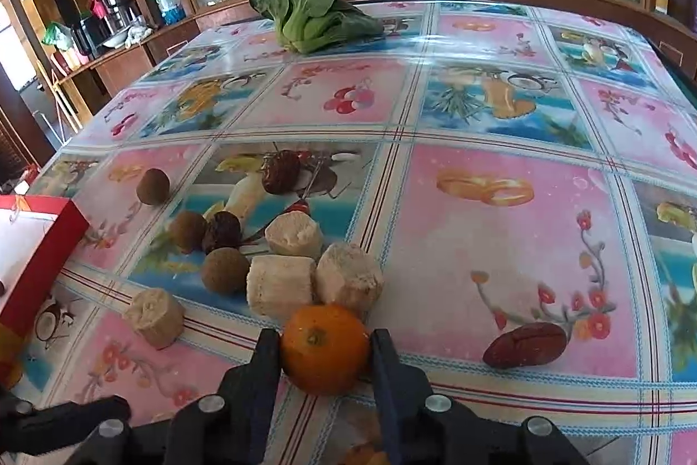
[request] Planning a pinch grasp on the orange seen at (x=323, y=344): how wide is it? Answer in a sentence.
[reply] A grasp on the orange seen at (x=323, y=344) requires a jaw opening of about 2.9 cm.
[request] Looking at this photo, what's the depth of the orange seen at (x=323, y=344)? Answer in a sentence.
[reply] In camera coordinates, the orange seen at (x=323, y=344) has a depth of 10.4 cm.
